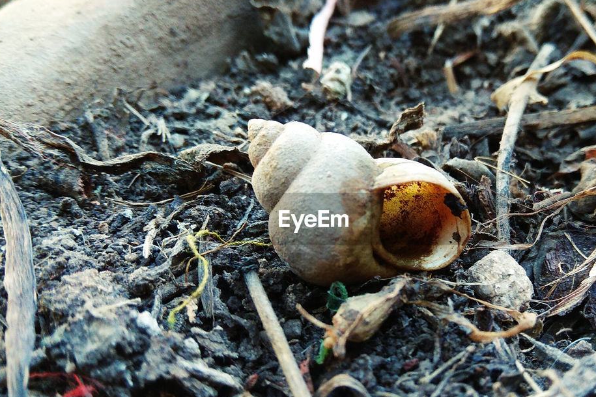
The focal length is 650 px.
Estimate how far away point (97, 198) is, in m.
0.114
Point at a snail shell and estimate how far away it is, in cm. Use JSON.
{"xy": [357, 192], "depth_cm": 8.9}
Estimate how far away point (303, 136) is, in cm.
9.4
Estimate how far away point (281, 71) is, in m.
0.151
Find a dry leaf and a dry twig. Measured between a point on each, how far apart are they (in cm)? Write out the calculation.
Dry leaf: pixel (359, 316), depth: about 8.6 cm
Dry twig: pixel (589, 375), depth: about 8.6 cm
Difference in the image plane: about 3.2 cm
Depth difference = 8.6 - 8.6 = 0.0 cm
Distance = sqrt(difference in the image plane^2 + depth difference^2) = sqrt(3.2^2 + 0.0^2) = 3.2 cm
